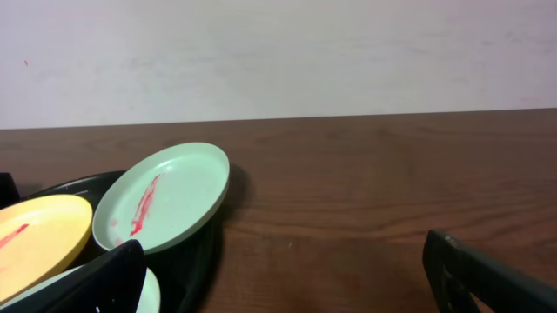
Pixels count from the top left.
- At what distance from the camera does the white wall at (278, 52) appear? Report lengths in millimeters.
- 541 mm.
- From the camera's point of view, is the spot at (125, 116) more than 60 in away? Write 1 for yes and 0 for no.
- 0
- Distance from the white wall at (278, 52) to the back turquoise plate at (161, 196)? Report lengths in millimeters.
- 340 mm.
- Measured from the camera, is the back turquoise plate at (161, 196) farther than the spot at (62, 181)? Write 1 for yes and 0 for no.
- 0
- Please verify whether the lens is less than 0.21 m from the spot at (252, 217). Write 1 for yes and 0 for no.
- 0
